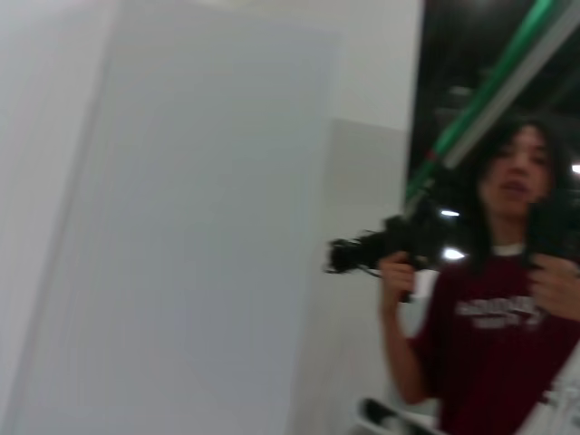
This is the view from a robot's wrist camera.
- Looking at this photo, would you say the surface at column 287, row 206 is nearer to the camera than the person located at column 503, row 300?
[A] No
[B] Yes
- [B] Yes
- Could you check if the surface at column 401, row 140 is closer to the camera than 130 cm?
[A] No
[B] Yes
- [A] No
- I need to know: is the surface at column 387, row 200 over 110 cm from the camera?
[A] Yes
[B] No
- [A] Yes
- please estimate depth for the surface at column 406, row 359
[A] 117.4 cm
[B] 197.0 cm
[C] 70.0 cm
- [A] 117.4 cm
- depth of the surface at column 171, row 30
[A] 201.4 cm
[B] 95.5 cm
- [B] 95.5 cm
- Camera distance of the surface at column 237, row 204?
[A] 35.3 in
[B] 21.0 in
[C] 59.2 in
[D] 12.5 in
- [A] 35.3 in
